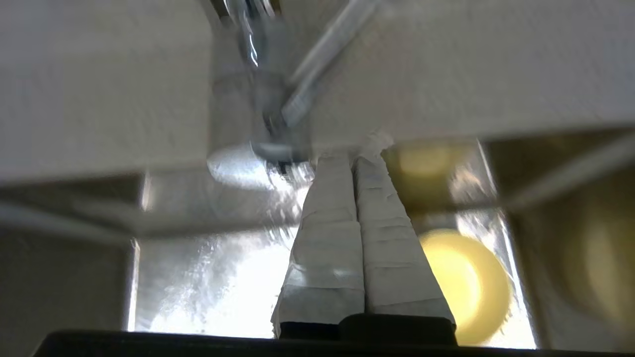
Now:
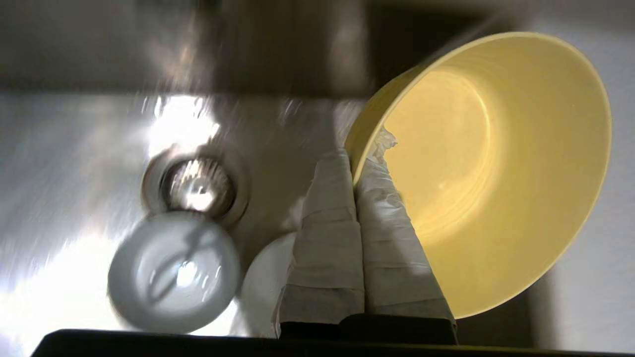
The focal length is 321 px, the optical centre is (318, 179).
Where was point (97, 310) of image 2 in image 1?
out of view
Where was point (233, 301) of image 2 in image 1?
out of view
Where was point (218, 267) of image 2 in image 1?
out of view
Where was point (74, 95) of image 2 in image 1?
[220, 227]
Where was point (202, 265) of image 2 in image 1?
out of view
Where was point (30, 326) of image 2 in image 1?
out of view
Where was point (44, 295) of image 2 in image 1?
out of view
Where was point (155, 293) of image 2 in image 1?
out of view
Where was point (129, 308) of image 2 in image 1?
out of view
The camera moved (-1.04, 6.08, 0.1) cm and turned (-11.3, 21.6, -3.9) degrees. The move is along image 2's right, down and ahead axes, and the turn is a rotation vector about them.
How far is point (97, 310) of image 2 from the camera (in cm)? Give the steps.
Same point in image 1: out of view, so can't triangulate
Depth ≈ 32.8 cm
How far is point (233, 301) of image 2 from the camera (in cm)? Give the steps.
Same point in image 1: out of view, so can't triangulate
Depth ≈ 37.4 cm
